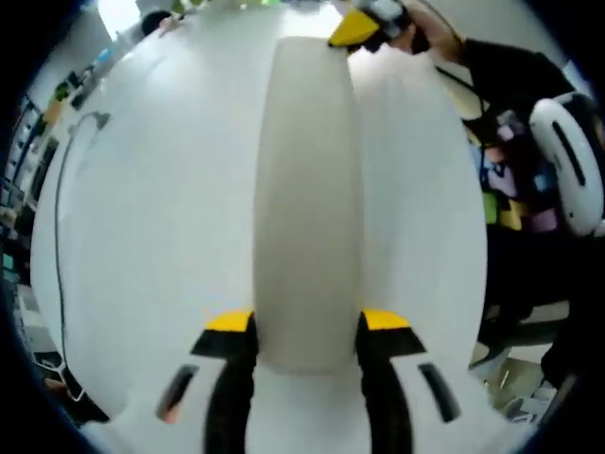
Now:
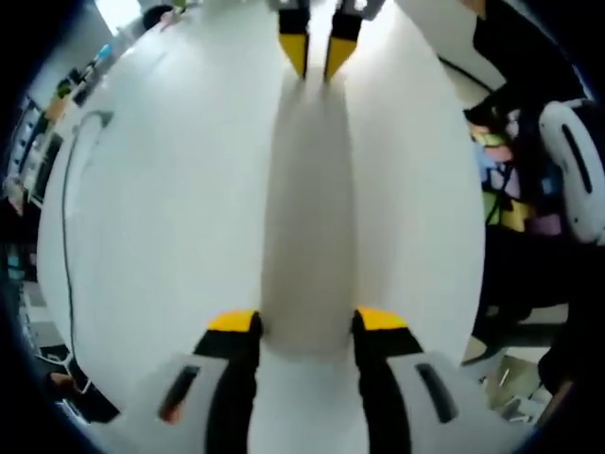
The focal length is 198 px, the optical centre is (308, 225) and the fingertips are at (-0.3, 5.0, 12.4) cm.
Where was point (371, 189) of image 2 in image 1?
[373, 190]
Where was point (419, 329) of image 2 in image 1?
[422, 330]
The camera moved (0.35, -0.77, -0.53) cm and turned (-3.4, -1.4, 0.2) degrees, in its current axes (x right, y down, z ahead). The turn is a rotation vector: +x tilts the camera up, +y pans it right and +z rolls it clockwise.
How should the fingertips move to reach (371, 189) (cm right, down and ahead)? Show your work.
In image 1: (373, 190)
Lens distortion: small
With the camera's turn undone = (373, 190) rotated by (3.4, 1.4, -0.2) degrees = (379, 177)
Shift in y = 177 - 189 = -12 px
Pixels from centre = 177 - 225 = -48 px
Depth = (focal length * move down - pixels from centre * move ahead) / shift = (198 * (-0.77) - (-48) * (-0.53)) / (-12) = (-152.46 - 25.44) / (-12) = -177.9 / (-12) = 14.8 cm
Right of the camera: about 4.9 cm
Down from the camera: about -2.8 cm
Offset = (right, down, depth) - fingertips = (4.9, -2.8, 14.8) - (-0.3, 5.0, 12.4) = (5.2, -7.8, 2.4) cm
Would closing now pinch that exact spot? no
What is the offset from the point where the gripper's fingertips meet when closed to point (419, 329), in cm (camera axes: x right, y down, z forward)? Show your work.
In image 1: (422, 330)
Lens distortion: too large to triangulate
Depth by eye: about 13.0 cm
Right of the camera: about 9.3 cm
Down from the camera: about 8.7 cm
Offset = (right, down, depth) - fingertips = (9.3, 8.7, 13.0) - (-0.3, 5.0, 12.4) = (9.6, 3.7, 0.6) cm
Would closing now pinch that exact spot? no
